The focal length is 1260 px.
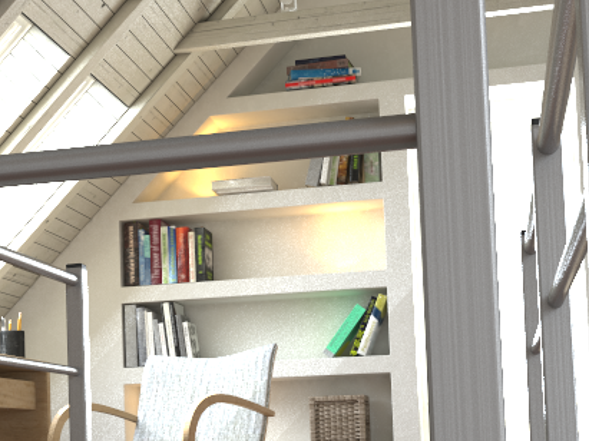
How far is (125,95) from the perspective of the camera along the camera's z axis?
4.46 metres

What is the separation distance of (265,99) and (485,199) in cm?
443

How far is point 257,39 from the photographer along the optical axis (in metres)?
4.47

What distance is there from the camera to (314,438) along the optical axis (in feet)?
15.4

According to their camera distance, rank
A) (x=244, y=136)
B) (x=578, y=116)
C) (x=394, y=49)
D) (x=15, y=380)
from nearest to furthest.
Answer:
1. (x=244, y=136)
2. (x=15, y=380)
3. (x=578, y=116)
4. (x=394, y=49)

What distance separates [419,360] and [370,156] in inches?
31.3

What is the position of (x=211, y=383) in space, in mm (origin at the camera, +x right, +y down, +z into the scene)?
(-258, 509, 3936)

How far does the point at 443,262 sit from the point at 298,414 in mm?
4442

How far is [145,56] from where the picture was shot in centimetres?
437

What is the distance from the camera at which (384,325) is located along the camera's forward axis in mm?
4971

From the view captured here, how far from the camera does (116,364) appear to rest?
490 cm

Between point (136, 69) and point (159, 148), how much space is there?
3820mm

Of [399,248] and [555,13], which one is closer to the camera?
[555,13]

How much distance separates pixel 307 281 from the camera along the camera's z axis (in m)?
4.84

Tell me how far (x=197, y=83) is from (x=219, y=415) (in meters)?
1.55

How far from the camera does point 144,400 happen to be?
4.03m

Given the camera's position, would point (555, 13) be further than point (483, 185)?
Yes

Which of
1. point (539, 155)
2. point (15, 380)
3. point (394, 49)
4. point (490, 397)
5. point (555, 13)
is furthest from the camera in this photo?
point (394, 49)

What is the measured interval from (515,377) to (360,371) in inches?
26.2

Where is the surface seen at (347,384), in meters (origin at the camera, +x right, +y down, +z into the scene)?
(0.21, 0.64, 4.95)

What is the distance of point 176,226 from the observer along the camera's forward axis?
5.04 m

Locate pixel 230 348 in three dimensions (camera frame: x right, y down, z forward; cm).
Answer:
(-26, 51, 505)
